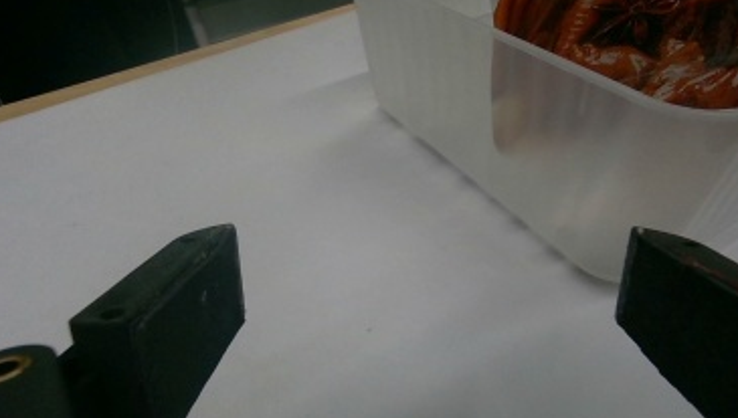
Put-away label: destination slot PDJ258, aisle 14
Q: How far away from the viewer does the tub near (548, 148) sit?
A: about 7.0 inches
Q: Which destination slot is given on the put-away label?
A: PDJ258
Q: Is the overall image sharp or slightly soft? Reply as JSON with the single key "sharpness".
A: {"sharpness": "slightly soft"}
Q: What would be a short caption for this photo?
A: Open bin beside gripper fingers
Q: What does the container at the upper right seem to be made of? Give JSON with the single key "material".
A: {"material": "translucent plastic"}
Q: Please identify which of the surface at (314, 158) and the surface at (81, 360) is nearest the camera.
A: the surface at (81, 360)
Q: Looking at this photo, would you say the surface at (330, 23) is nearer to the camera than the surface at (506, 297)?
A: no
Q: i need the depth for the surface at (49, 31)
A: about 55.8 inches
